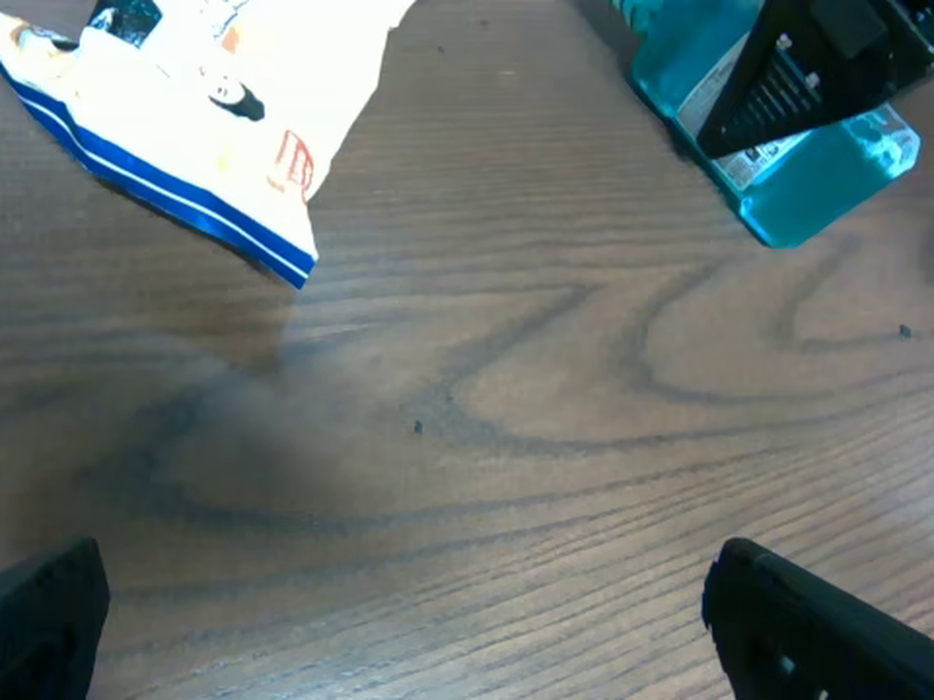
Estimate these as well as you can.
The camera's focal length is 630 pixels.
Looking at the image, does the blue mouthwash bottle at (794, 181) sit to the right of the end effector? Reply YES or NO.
YES.
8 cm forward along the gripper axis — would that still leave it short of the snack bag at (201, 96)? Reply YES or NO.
YES.
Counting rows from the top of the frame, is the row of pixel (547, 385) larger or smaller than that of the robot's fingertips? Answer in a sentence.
The row number is smaller for pixel (547, 385).
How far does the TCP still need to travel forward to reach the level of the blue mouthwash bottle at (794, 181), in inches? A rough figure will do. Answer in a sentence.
The fingertips would draw level with the blue mouthwash bottle at (794, 181) after a forward move of 10 in.
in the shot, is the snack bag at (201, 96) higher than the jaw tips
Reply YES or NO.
YES.
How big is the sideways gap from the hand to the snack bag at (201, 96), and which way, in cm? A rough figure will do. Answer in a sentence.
The left/right gap between the gripper fingers and the snack bag at (201, 96) measures 6 cm left.
